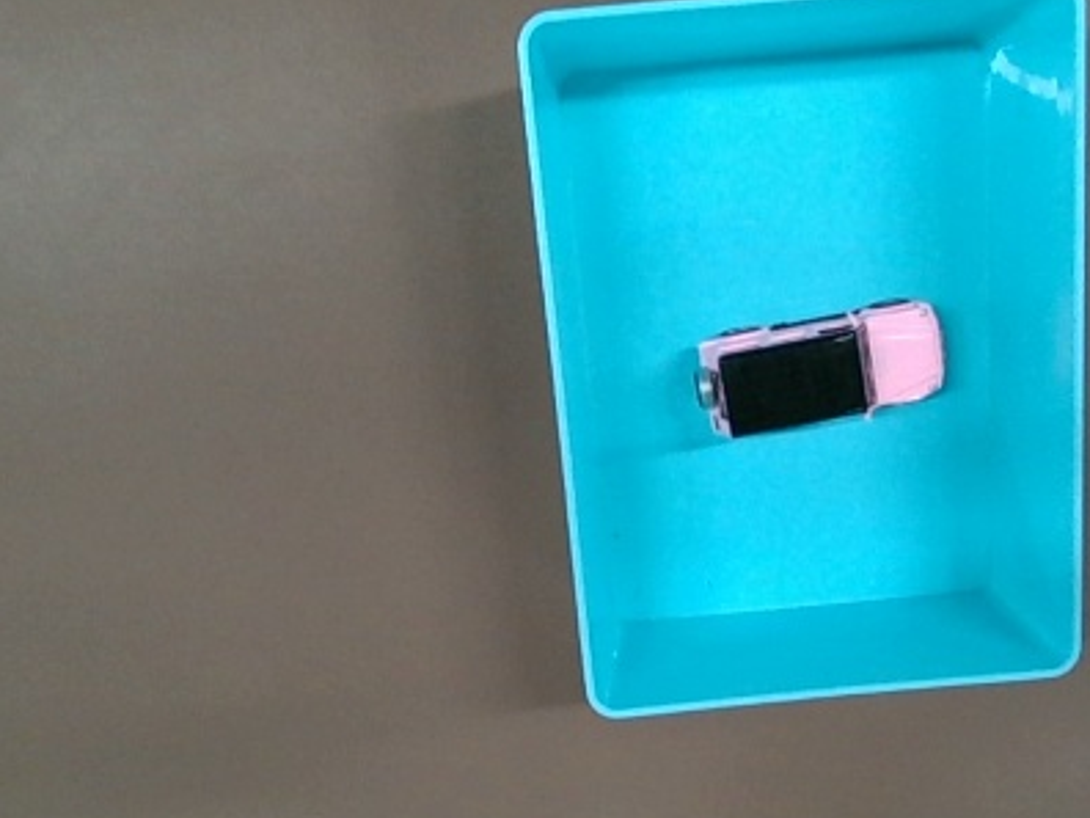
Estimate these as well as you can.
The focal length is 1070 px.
Tell me if the light pink jeep toy would slide into a 9 cm opening without touching the sides. Write 1 for yes and 0 for no.

1

